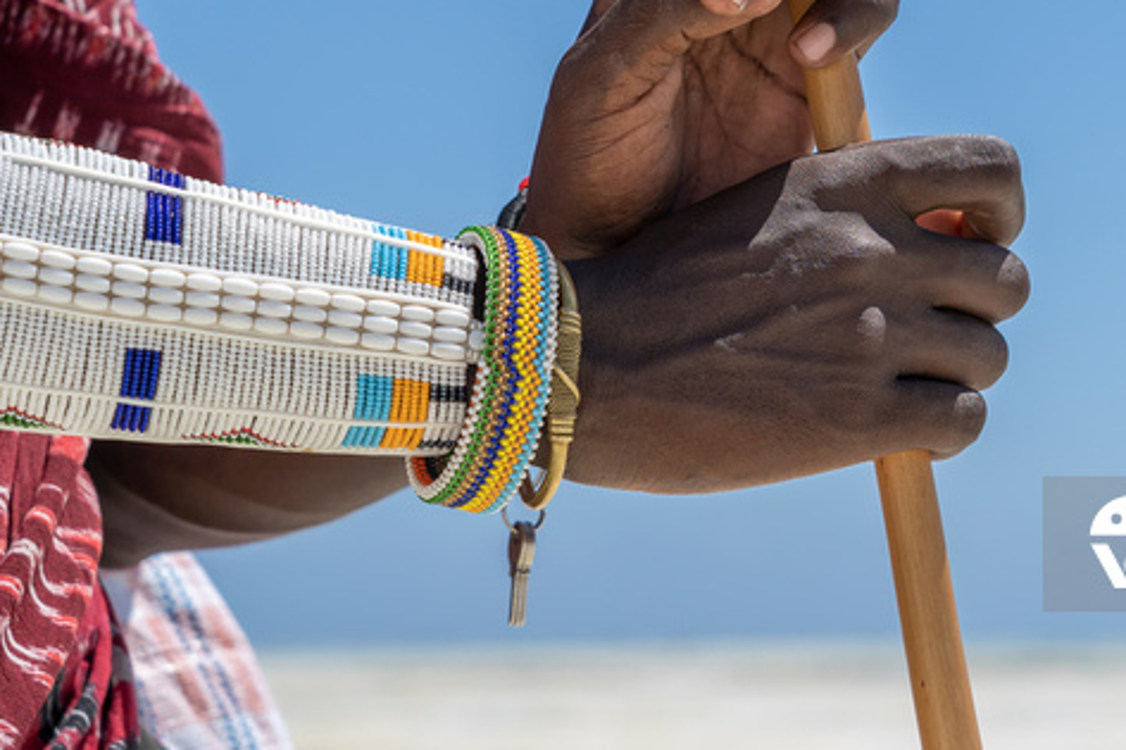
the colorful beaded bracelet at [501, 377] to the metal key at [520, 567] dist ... 0.08 m
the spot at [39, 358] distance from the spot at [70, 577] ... 0.13 m
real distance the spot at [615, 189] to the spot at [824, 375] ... 0.08 m
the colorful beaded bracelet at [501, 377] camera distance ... 0.66 m
